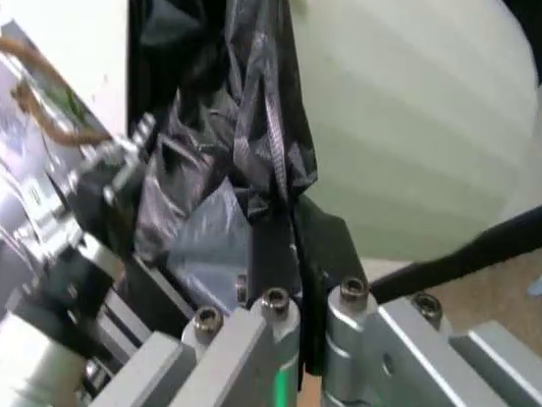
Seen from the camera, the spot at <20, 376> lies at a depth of 8.0 inches.
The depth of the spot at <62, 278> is 9.1 inches.
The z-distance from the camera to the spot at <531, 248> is 20.2 inches.
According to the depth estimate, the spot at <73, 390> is 8.7 inches from the camera.
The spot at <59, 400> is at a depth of 8.3 inches.
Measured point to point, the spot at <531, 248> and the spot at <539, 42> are 9.9 inches apart.
